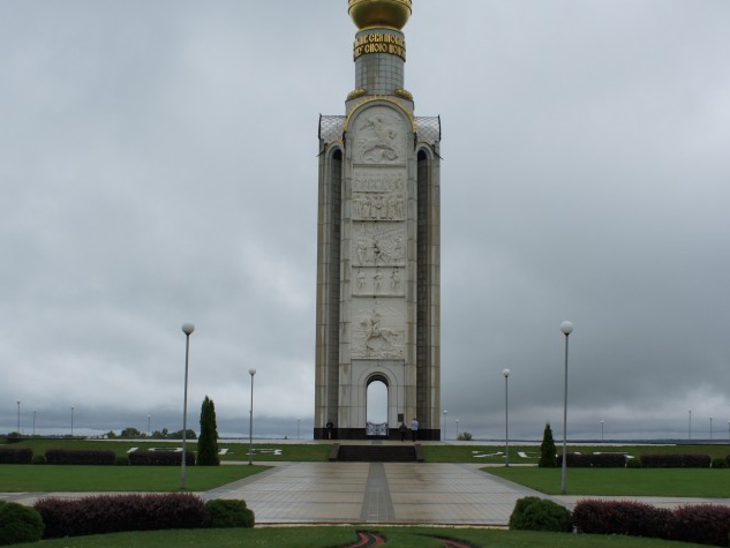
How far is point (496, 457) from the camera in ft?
167

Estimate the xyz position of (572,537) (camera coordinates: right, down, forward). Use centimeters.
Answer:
(398, 504, 1651)

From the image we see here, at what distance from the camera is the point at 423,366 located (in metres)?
65.6

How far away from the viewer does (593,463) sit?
1667 inches

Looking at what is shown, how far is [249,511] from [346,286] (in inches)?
1810

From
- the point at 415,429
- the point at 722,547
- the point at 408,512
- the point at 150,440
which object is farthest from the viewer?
the point at 150,440

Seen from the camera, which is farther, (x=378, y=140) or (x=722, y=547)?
(x=378, y=140)

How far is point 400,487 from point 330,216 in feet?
126

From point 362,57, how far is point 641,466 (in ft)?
133

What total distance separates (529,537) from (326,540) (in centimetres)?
391

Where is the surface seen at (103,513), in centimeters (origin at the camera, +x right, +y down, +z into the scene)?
(-514, 471, 1700)

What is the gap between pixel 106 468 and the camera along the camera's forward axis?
120 ft

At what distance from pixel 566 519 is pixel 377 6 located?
187 ft

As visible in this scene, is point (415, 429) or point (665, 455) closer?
point (665, 455)

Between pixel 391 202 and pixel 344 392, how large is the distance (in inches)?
564

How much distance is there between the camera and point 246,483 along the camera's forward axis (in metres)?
31.2

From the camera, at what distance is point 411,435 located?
60.6 meters

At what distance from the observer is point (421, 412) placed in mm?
65003

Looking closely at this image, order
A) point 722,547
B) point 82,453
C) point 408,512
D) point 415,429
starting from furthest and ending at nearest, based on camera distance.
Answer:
point 415,429, point 82,453, point 408,512, point 722,547

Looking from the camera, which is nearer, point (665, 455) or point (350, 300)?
point (665, 455)

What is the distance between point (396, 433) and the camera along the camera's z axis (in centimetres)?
6190

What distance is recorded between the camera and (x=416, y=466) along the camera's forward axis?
1765 inches

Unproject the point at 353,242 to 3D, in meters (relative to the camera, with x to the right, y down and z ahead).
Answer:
(-0.84, -2.26, 64.49)
